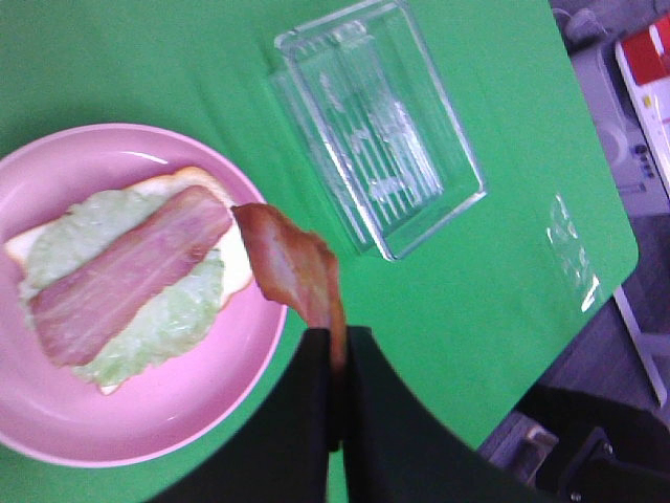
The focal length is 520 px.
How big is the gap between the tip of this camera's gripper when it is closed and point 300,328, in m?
0.301

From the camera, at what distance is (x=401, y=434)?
75mm

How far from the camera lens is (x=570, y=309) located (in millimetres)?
602

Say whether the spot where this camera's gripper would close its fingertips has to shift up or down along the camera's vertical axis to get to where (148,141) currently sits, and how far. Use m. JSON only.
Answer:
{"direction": "up", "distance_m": 0.089}

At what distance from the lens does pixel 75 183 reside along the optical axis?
333 millimetres

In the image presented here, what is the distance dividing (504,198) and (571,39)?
150.6 cm

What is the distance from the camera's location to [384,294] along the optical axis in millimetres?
462

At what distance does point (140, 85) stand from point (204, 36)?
65 mm

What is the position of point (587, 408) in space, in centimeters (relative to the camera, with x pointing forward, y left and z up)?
(114.3, -55.9, -39.3)

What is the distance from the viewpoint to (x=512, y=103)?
22.90 inches

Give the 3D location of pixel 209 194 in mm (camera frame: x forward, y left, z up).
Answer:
(352, 84, 23)

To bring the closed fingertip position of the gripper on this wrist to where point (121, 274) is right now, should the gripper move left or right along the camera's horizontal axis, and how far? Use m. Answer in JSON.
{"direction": "left", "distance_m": 0.128}

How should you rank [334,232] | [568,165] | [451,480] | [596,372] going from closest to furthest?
[451,480], [334,232], [568,165], [596,372]

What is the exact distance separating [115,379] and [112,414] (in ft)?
0.102

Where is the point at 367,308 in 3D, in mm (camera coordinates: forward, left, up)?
(451, -31, -70)

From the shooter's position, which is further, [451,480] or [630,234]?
[630,234]

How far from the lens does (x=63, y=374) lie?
31.8 centimetres

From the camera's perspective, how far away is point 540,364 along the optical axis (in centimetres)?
56.6

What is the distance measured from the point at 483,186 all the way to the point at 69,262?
13.46 inches

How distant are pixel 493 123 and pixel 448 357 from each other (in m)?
0.255

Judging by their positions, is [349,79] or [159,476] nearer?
[159,476]

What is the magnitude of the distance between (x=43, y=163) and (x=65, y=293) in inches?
3.19

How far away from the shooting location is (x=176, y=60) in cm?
38.1

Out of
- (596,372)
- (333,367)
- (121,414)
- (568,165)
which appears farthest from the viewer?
(596,372)

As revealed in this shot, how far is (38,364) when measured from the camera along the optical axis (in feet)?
1.023

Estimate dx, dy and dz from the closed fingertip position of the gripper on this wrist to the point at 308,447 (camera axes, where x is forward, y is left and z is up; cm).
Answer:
(-4.9, 0.3, 0.2)
